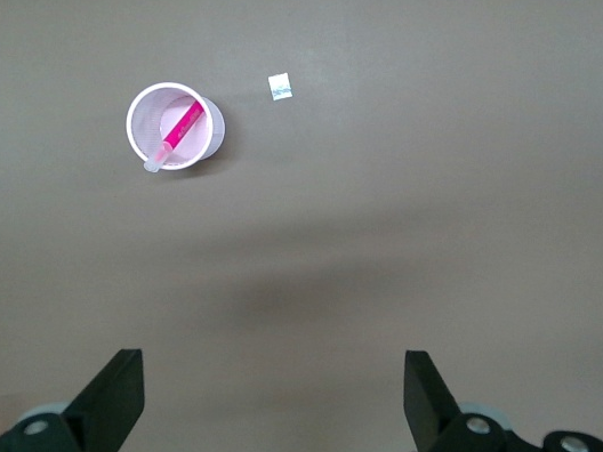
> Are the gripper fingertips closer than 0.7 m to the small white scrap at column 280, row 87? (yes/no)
yes
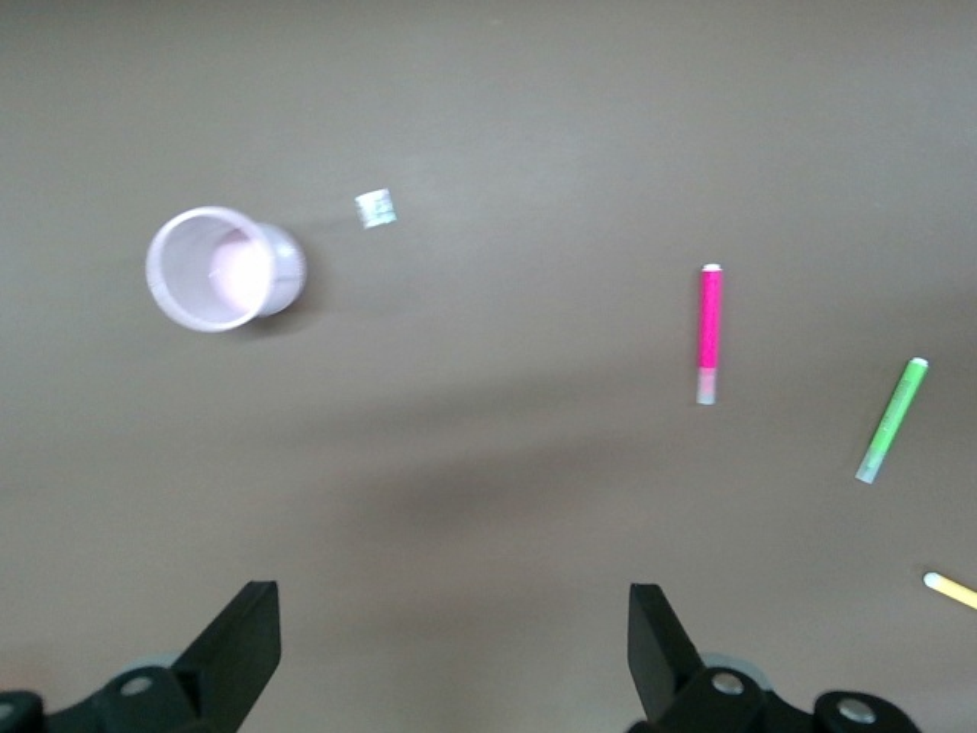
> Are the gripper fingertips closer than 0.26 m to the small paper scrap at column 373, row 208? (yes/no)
no
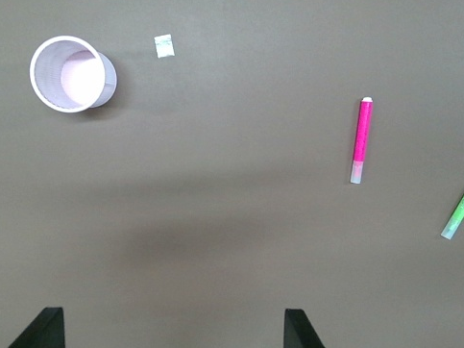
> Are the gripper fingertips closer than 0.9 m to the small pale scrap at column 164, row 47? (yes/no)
yes
